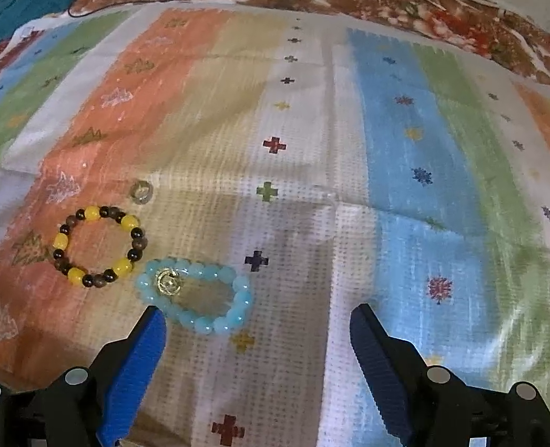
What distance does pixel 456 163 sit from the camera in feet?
0.951

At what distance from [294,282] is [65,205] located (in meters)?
0.199

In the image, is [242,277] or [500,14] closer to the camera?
[242,277]

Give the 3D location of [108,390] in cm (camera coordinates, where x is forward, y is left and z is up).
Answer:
(6.7, 4.2, -4.3)

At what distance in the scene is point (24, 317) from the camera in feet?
0.577

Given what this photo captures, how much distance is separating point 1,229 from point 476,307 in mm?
399

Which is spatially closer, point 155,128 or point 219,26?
point 155,128

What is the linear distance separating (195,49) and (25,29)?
0.492m

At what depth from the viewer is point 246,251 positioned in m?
0.219

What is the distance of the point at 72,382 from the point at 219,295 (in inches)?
5.33

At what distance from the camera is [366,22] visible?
1.583 ft

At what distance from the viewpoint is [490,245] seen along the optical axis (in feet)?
0.775

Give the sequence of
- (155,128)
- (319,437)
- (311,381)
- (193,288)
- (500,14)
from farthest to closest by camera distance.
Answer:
(500,14)
(155,128)
(193,288)
(311,381)
(319,437)

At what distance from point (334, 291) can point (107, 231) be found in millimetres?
172

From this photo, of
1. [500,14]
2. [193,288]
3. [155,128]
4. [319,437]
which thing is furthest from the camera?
[500,14]

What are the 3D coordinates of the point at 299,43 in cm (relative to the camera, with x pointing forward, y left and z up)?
(39.5, -3.6, 24.7)

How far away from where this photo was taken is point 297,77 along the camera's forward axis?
1.123ft

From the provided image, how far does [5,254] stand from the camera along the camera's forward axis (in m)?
0.199

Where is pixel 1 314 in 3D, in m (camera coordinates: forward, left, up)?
(0.171, 0.205, -0.067)

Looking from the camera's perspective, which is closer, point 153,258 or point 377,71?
point 153,258

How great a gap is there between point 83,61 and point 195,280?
0.374 metres

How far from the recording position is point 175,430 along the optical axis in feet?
0.505

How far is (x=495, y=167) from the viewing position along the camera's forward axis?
29.8 centimetres
